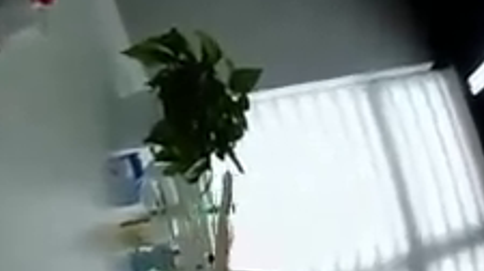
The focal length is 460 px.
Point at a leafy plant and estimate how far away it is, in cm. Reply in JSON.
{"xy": [194, 97], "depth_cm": 105.2}
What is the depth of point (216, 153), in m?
1.158
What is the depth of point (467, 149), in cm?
248.8
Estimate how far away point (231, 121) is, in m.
1.099
